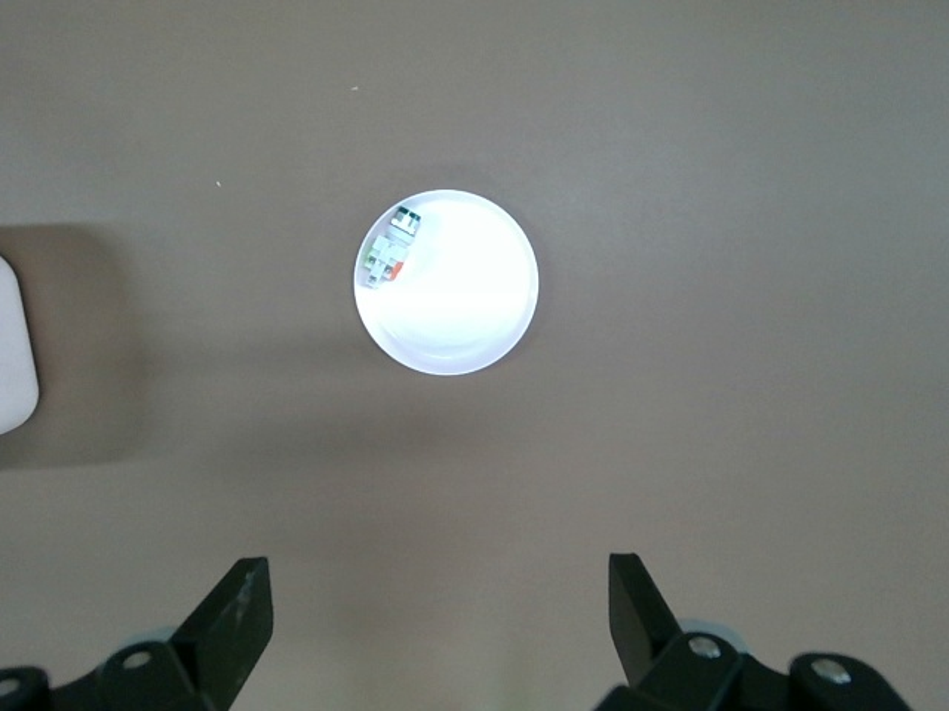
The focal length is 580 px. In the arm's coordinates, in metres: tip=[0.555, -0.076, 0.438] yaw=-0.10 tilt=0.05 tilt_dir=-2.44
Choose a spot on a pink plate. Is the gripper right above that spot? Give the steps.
Pink plate: at (458, 295)
Going straight down, the gripper lands at: (476, 353)
Gap right in the picture ≈ -0.017 m
Gap up in the picture ≈ 0.060 m
Picture right, in the arm's axes = (cos(yaw), sin(yaw)) = (cos(-0.10), sin(-0.10)) = (0.995, -0.100)
Picture up, in the arm's axes = (-sin(yaw), cos(yaw)) = (0.100, 0.995)
Move = gap right * picture right + gap up * picture up = -0.017 * (0.995, -0.100) + 0.060 * (0.100, 0.995) = (-0.011, 0.061) m
New position = tip + move = (0.555, -0.076) + (-0.011, 0.061) = (0.544, -0.015) m
Length of the move = sqrt((-0.011)^2 + 0.061^2) = 0.062 m
Lined up (within 0.02 m)? 0.062 >= 0.02, so no
